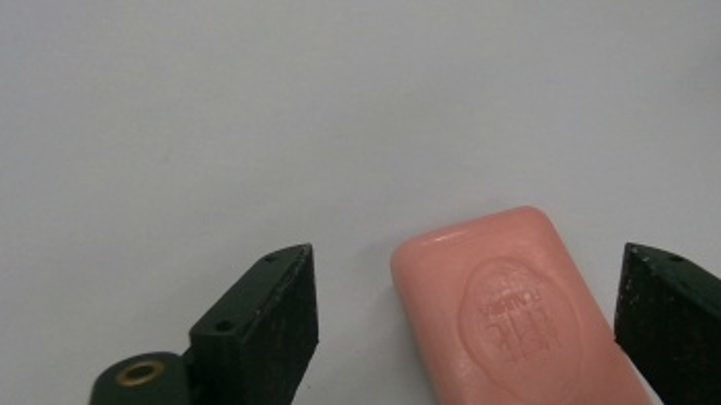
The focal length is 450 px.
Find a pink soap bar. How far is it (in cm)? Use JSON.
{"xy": [545, 401], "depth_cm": 11.2}
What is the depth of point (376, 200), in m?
0.171
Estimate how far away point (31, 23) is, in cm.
21.5
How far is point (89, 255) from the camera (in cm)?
15.7
